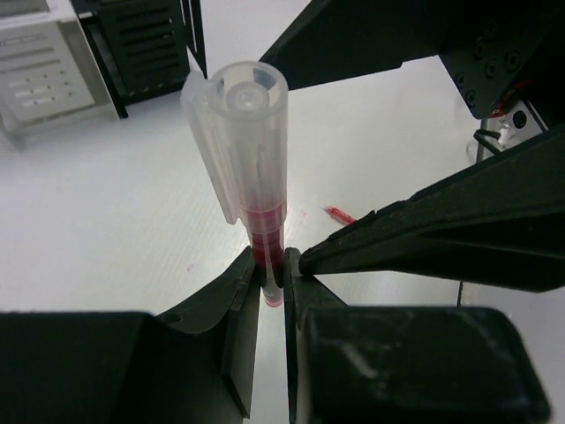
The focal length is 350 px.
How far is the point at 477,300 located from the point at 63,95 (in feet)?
1.54

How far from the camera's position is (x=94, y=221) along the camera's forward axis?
338mm

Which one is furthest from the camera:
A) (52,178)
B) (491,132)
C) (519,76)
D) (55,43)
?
(491,132)

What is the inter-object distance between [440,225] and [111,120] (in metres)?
0.41

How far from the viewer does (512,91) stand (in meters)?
0.12

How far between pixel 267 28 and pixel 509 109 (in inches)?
17.82

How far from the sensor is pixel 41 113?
351 mm

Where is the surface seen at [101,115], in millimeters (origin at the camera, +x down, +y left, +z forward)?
(-115, 210, 391)

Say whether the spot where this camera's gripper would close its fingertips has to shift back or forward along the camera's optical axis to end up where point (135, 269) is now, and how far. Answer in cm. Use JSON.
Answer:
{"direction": "forward", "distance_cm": 17.2}

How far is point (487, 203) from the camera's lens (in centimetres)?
7.0

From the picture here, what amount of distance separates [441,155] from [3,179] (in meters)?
0.49

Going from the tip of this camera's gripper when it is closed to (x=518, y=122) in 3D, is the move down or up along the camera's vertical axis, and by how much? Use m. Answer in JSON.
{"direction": "up", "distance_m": 0.050}

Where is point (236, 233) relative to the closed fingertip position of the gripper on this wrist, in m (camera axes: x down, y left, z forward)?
(0.001, 0.044, 0.201)

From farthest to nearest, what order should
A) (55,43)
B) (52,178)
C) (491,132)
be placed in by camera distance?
(491,132) → (52,178) → (55,43)

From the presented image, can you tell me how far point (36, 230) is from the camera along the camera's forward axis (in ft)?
1.07

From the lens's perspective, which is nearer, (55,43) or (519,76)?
(519,76)

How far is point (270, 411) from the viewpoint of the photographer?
28.5 centimetres

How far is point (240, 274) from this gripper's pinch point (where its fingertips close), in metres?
0.04

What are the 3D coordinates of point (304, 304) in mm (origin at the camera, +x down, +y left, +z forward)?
(22, -5, 85)

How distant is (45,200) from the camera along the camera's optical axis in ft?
1.12

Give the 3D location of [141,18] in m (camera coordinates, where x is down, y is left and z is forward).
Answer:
(-0.184, 0.133, 0.316)

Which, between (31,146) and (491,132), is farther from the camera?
(491,132)

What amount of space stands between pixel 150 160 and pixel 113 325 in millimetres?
373

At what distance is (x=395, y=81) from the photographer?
48.0 centimetres

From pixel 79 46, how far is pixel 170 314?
0.33 m

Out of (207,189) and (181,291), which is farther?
(207,189)

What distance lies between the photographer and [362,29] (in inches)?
4.74
